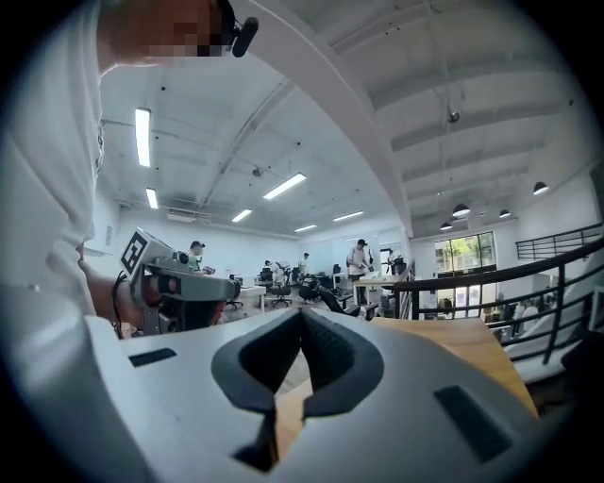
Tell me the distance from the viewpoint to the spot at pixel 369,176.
389.6 centimetres

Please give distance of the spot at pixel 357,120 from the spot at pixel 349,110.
10.2 centimetres

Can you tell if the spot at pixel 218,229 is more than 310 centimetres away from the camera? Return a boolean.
True

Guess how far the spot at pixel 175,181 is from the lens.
292.0 centimetres

